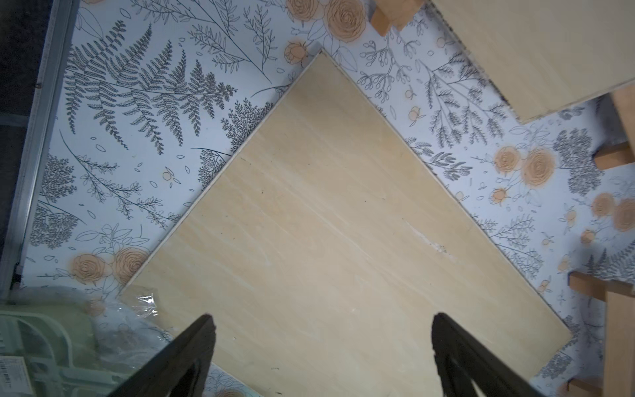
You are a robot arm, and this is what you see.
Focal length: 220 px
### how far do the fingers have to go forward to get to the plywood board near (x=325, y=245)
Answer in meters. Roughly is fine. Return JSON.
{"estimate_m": 0.13}

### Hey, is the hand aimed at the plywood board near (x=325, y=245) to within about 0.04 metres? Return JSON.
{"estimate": false}

